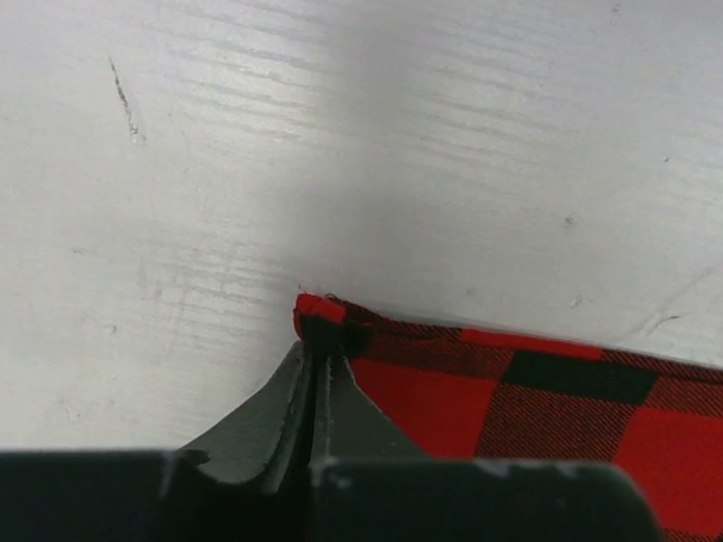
Input: How far off is pixel x=293, y=217 from pixel x=45, y=409 (mm)? Just the number.
Output: 97
Input: Tell me the distance between the camera and pixel x=202, y=357. (in mm) Just the number.
Output: 153
Input: What's the spatial distance between pixel x=79, y=213 and pixel x=486, y=352 (mm)? Just the number.
Output: 114
Input: Tell me how far into the scene pixel x=98, y=44 sits, measured from the camera. (in mm) Just the number.
Output: 130
Input: If you stretched a string from pixel x=98, y=44 straight to pixel x=35, y=310, how long would it be (mm)? Just the number.
Output: 74
Input: Range to pixel x=45, y=409 (mm)? Just the number.
Output: 159
Input: Work out how far pixel x=486, y=352 is from the camera's viewpoint. (in mm) Just the number.
Output: 148
